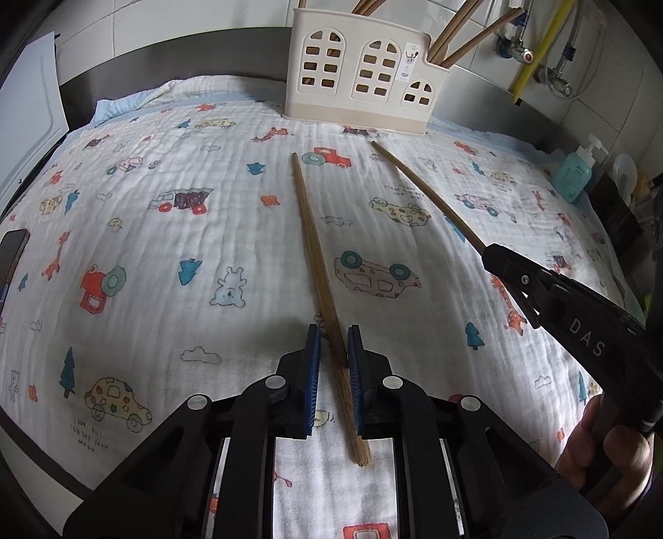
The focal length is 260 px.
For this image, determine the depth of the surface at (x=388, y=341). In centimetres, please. 13.2 cm
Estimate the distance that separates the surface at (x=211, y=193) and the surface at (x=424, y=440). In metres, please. 0.196 m
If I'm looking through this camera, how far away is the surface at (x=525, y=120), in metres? 0.366 m
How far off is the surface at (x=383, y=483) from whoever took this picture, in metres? 0.087 m
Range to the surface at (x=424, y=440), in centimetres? 4.8 cm
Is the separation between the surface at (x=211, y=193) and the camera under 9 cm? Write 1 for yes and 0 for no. 0
